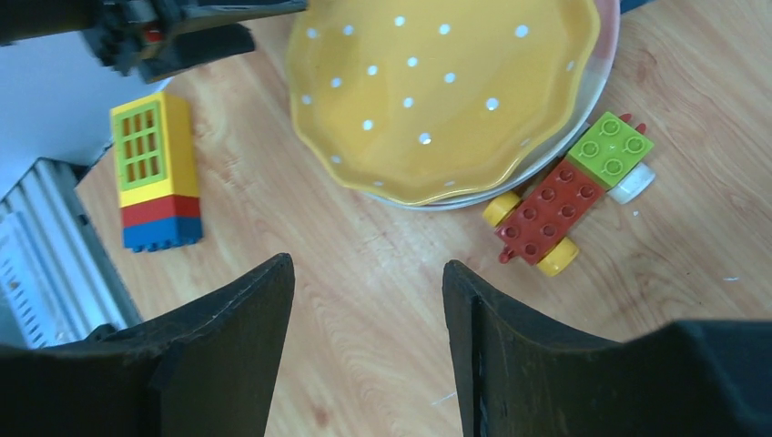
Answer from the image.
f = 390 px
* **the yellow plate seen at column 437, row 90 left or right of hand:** right
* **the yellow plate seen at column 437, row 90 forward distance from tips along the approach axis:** 14 cm
